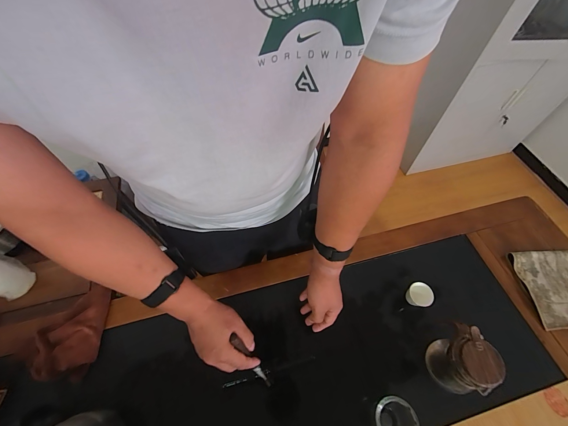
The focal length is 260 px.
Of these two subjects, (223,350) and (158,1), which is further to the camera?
(223,350)

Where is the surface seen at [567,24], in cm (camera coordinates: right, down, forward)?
(140.1, -93.3, 125.9)

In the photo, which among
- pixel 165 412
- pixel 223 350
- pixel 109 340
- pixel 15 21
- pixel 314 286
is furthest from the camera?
pixel 109 340

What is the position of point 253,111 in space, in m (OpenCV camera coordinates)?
(-0.027, -0.089, 0.225)

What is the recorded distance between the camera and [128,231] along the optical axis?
35.7cm

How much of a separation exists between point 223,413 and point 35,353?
0.410 metres

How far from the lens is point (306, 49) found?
0.191 m

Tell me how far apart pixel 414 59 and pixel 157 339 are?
2.302 feet

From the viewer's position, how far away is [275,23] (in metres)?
0.168

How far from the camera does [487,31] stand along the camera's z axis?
1.017 metres

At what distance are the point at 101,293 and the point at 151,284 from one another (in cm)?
35.4

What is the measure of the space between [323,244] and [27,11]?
1.252 feet

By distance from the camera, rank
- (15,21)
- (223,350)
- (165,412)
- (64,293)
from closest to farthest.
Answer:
(15,21), (223,350), (165,412), (64,293)

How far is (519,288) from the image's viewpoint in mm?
627

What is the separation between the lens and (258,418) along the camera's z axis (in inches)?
20.74

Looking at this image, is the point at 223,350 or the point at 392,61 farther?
the point at 223,350

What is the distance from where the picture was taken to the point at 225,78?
0.194 m

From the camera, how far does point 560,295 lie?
61.7 cm

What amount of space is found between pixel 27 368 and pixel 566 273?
4.106ft

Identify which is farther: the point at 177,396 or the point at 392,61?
the point at 177,396

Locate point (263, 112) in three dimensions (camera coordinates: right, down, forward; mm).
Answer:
(-18, -90, 227)

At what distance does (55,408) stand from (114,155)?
58.3 centimetres

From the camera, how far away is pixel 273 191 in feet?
1.110
